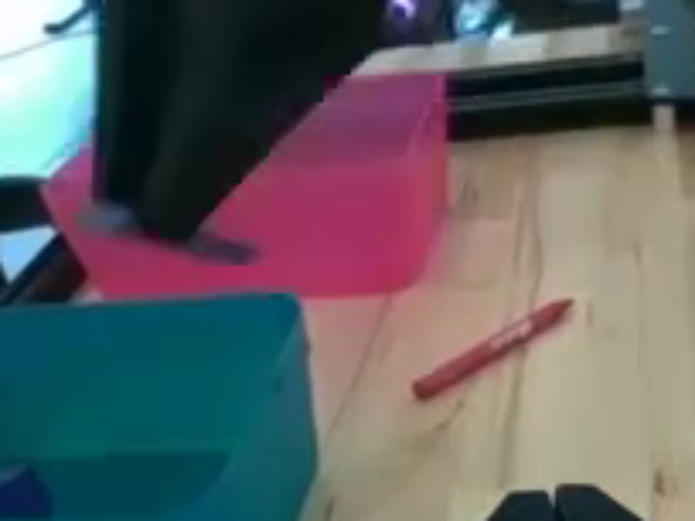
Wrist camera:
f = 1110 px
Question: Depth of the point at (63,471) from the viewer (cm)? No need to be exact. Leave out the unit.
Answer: 45

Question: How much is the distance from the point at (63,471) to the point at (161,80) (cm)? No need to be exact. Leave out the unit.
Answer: 22

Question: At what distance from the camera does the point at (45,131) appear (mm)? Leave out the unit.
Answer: 3267

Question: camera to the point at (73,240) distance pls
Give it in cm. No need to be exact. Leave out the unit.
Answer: 55

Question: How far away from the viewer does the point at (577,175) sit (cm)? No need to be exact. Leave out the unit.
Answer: 59

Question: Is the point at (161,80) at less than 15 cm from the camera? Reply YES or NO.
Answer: NO

